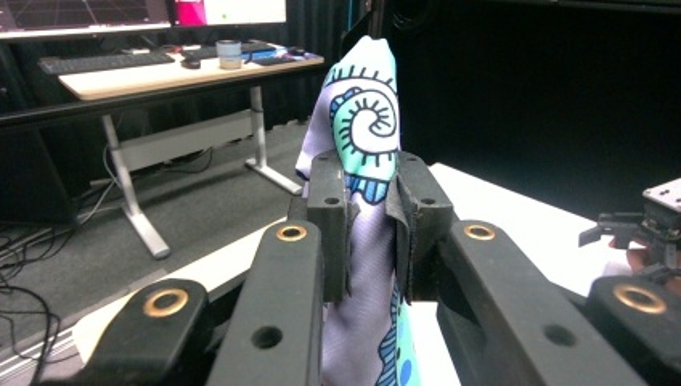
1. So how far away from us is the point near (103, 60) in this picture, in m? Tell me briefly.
1.35 m, roughly.
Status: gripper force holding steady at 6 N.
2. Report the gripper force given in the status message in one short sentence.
The gripper force is 6 N.
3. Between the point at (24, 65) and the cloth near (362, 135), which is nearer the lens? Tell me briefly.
Should be the cloth near (362, 135).
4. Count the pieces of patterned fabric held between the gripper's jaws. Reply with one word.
One
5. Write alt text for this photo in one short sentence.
A black robotic gripper holds up a patterned piece of fabric in a room with a desk.
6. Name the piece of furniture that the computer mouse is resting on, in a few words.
The wooden-topped desk
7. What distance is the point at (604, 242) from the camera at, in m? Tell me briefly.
0.65 m, roughly.
